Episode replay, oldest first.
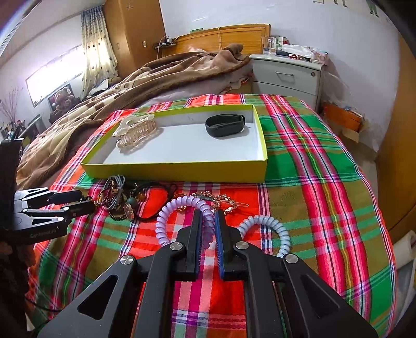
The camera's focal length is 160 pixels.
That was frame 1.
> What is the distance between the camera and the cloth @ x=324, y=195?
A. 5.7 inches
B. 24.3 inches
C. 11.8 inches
A. 5.7 inches
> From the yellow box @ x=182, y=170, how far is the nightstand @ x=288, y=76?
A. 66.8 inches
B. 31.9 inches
B. 31.9 inches
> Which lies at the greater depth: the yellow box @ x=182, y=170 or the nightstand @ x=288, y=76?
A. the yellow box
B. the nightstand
B. the nightstand
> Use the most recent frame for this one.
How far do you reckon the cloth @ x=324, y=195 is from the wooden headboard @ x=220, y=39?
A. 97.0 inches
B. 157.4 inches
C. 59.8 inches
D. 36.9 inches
C. 59.8 inches
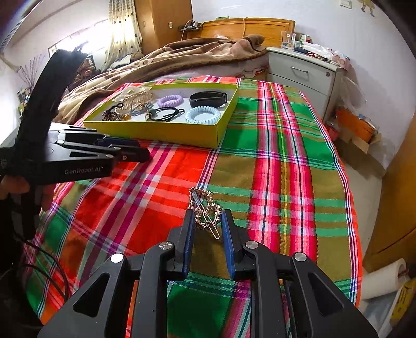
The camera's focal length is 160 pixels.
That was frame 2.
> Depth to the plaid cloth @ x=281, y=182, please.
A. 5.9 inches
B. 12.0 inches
A. 5.9 inches
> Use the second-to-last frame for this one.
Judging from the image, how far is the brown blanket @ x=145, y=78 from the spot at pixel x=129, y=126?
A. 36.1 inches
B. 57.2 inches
A. 36.1 inches
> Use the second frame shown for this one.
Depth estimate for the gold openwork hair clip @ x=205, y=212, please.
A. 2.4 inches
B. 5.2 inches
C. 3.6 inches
B. 5.2 inches
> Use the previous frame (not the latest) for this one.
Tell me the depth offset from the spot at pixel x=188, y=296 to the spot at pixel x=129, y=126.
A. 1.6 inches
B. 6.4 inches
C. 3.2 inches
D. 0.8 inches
B. 6.4 inches
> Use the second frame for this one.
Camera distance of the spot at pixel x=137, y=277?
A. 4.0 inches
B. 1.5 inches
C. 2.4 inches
C. 2.4 inches
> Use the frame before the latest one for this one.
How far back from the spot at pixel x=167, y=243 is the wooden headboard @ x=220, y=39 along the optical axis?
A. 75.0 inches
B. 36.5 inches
B. 36.5 inches
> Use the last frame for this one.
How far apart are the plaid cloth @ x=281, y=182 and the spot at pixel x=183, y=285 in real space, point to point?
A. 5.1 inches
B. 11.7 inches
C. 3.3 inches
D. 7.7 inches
A. 5.1 inches
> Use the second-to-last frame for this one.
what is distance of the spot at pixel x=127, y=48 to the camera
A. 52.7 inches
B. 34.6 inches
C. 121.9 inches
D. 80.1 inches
A. 52.7 inches
